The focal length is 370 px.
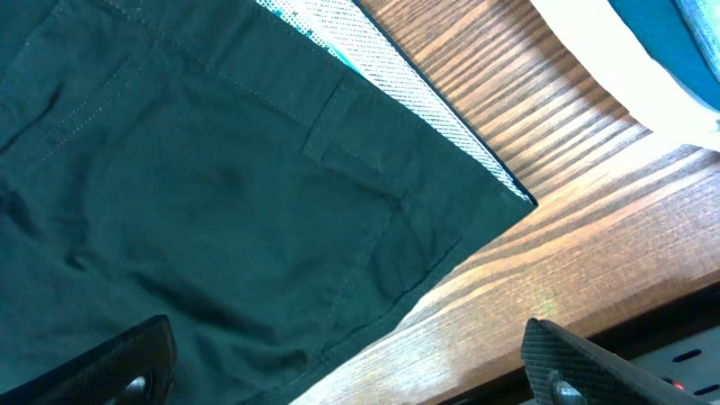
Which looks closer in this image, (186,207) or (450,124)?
(450,124)

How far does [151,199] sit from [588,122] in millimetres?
247

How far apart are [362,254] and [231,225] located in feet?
0.27

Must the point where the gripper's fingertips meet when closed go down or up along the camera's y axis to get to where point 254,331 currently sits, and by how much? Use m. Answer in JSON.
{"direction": "down", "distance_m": 0.056}

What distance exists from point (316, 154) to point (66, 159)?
0.14 metres

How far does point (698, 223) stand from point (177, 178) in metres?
0.30

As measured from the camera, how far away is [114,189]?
0.22 metres

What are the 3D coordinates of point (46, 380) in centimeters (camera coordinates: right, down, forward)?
(-5.1, 3.0, 6.0)

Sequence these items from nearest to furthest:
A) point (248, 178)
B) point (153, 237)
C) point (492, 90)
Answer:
1. point (492, 90)
2. point (248, 178)
3. point (153, 237)

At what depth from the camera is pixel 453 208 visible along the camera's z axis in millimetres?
201

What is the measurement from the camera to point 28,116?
197 mm

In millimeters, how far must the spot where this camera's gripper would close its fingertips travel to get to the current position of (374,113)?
121

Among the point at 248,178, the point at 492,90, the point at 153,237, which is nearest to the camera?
the point at 492,90

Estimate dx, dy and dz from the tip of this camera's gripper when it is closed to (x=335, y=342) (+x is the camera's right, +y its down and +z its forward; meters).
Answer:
(-0.015, 0.066, 0.164)

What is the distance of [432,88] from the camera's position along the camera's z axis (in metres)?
0.18

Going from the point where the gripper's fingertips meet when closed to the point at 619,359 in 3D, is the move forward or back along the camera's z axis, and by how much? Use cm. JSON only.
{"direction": "back", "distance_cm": 2.5}

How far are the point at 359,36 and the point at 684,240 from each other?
22.3 cm

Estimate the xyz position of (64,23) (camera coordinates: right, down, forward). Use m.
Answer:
(-0.141, -0.086, 0.174)

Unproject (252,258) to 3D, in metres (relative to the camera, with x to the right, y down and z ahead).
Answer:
(-0.066, 0.036, 0.231)

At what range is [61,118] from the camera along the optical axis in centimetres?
19.7

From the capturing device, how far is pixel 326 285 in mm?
236

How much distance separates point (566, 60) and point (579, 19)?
0.075ft

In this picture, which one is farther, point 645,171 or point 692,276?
point 692,276

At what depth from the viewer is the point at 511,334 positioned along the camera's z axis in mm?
257

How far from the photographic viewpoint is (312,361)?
0.27m

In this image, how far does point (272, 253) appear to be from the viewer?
0.751ft
